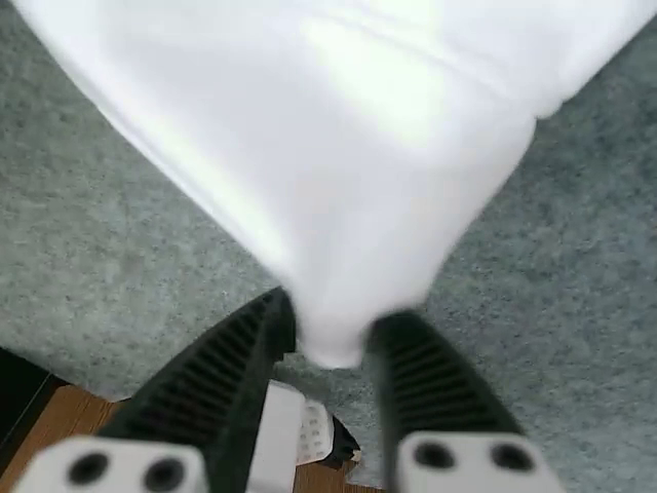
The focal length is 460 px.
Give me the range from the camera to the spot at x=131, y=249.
0.195 m

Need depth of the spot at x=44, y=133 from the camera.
0.166 m

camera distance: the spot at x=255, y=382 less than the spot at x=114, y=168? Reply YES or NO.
YES

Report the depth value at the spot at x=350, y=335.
0.130 m

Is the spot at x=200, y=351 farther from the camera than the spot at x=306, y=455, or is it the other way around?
the spot at x=306, y=455

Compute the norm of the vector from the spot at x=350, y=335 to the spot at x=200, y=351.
0.044 m

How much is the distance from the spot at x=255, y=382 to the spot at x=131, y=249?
0.117 m

